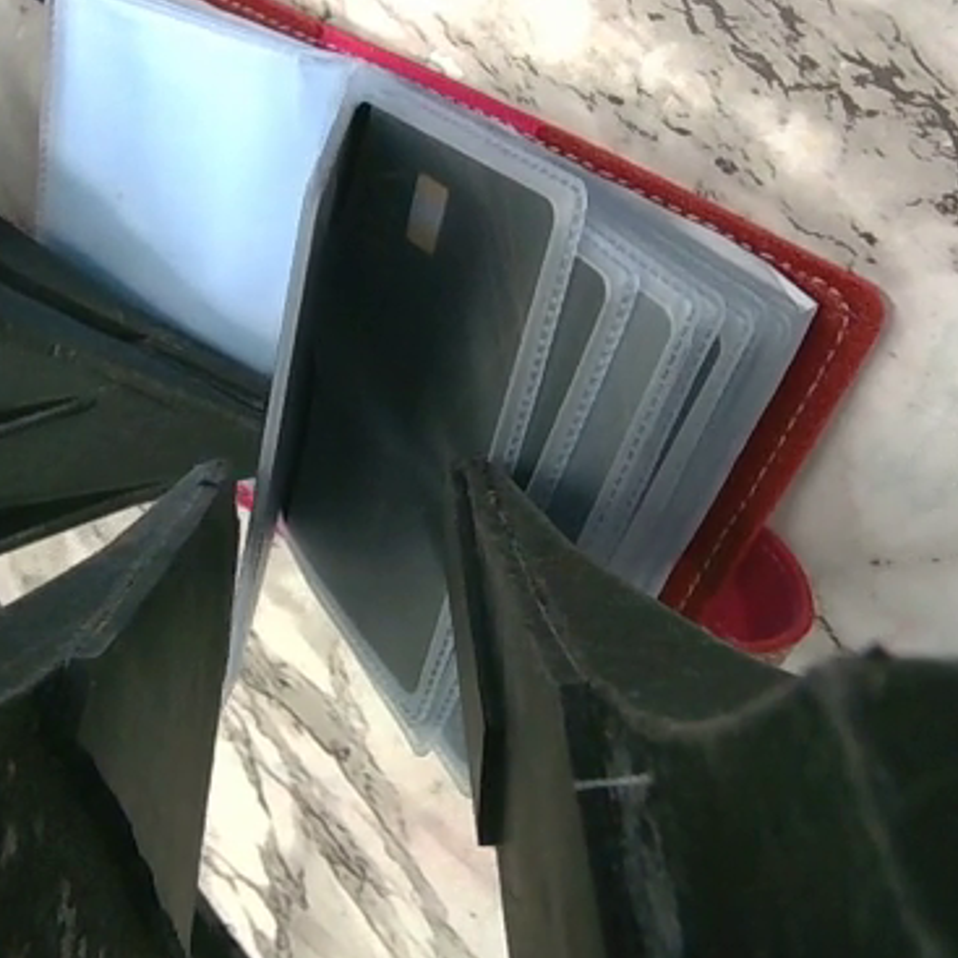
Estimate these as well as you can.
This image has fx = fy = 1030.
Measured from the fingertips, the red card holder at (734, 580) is six centimetres away.
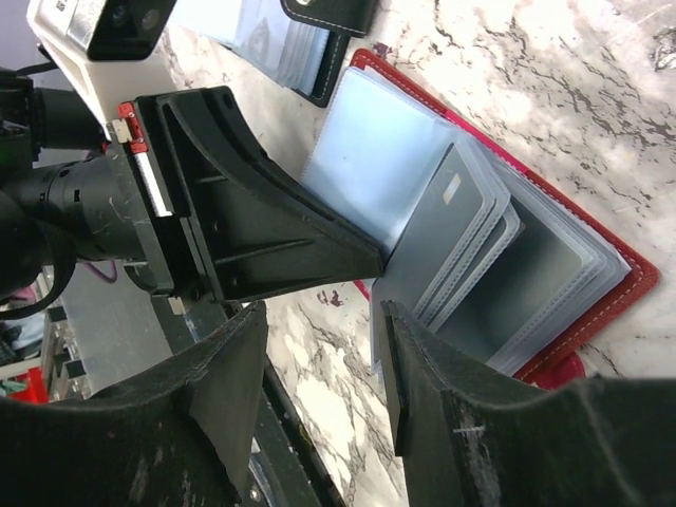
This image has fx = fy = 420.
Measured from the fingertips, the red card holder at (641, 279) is eleven centimetres away.
